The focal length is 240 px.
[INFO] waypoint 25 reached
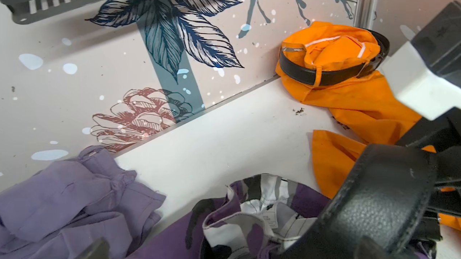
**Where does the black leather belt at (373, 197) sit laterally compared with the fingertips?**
right by 3.0 inches

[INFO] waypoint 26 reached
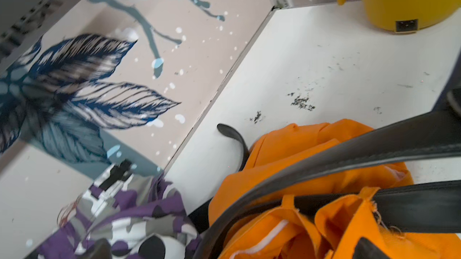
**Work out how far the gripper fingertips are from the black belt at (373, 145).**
3.1 inches

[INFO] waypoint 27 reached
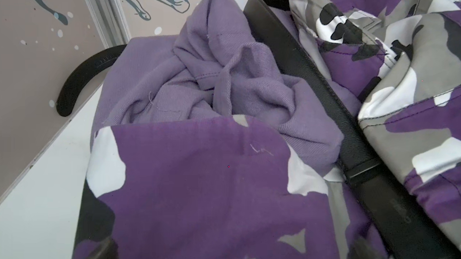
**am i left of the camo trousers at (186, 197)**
no

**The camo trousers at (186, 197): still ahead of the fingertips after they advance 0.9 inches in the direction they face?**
yes

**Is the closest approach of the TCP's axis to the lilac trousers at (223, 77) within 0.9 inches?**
yes

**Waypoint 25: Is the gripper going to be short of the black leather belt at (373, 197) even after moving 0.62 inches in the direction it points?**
yes

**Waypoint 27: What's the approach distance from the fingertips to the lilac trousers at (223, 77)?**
6.1 inches

